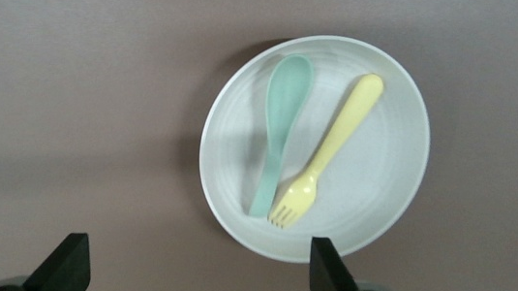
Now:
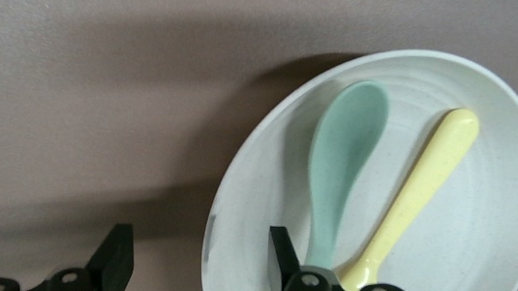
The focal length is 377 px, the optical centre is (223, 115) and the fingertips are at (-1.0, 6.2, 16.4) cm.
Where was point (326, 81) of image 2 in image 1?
[274, 55]
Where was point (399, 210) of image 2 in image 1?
[330, 141]
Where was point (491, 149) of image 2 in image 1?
[395, 102]
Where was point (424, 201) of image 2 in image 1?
[347, 134]
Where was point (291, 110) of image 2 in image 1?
[253, 73]
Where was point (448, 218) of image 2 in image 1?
[370, 149]
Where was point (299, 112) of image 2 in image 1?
[260, 74]
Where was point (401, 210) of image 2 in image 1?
[332, 140]
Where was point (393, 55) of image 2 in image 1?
[314, 39]
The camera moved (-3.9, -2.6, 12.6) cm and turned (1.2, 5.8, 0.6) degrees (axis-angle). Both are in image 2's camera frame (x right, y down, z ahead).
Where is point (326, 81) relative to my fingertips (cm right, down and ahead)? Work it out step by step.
Match in image 1: (274, 55)
Lens distortion: small
Without the rotation = (274, 55) rotated by (-1.2, -5.8, -0.6) degrees = (235, 63)
Parallax in x = 235 − 326 = -91 px
Pixels from centre = 235 − 223 = 12 px
Depth = (focal length × move right − pixels from centre × move ahead) ÷ parallax = (377 × (-3.9) − 12 × 12.6) ÷ (-91) = (-1470.3 − 151.2) ÷ (-91) = -1621.5 ÷ (-91) = 17.8 cm
Right of the camera = (x − centre x) × depth ÷ focal length = (326 − 223) × 17.8 ÷ 377 = 4.9 cm
Down from the camera = (y − centre y) × depth ÷ focal length = (81 − 115) × 17.8 ÷ 377 = -1.6 cm
From the fingertips = (right, down, depth) − fingertips = (4.9, -1.6, 17.8) − (-1.0, 6.2, 16.4) = (5.9, -7.8, 1.4) cm
Between the fingers? no
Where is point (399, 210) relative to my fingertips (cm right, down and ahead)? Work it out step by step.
Match in image 1: (330, 141)
Lens distortion: small
Without the rotation = (330, 141) rotated by (-1.2, -5.8, -0.6) degrees = (290, 147)
Parallax in x = 290 − 399 = -109 px
Pixels from centre = 290 − 223 = 67 px
Depth = (focal length × move right − pixels from centre × move ahead) ÷ parallax = (377 × (-3.9) − 67 × 12.6) ÷ (-109) = (-1470.3 − 844.2) ÷ (-109) = -2314.5 ÷ (-109) = 21.2 cm
Right of the camera = (x − centre x) × depth ÷ focal length = (399 − 223) × 21.2 ÷ 377 = 9.9 cm
Down from the camera = (y − centre y) × depth ÷ focal length = (210 − 115) × 21.2 ÷ 377 = 5.3 cm
From the fingertips = (right, down, depth) − fingertips = (9.9, 5.3, 21.2) − (-1.0, 6.2, 16.4) = (10.9, -0.9, 4.8) cm
Between the fingers? no
